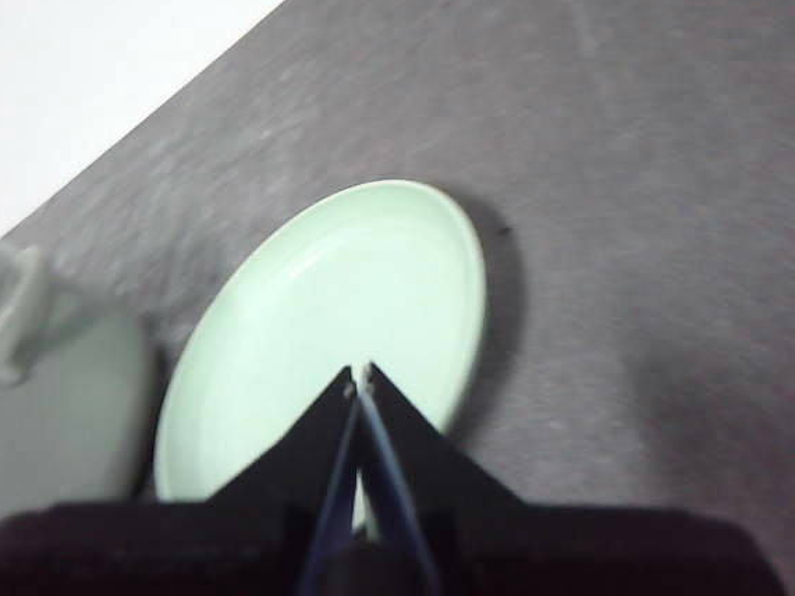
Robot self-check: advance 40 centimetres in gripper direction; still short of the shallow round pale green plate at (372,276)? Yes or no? no
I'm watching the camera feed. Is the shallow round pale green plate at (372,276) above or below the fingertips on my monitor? above
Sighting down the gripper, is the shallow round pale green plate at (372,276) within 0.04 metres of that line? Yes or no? no
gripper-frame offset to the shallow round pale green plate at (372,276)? 0.7 centimetres to the right, then 5.6 centimetres down, then 19.2 centimetres forward
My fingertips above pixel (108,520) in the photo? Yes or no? yes
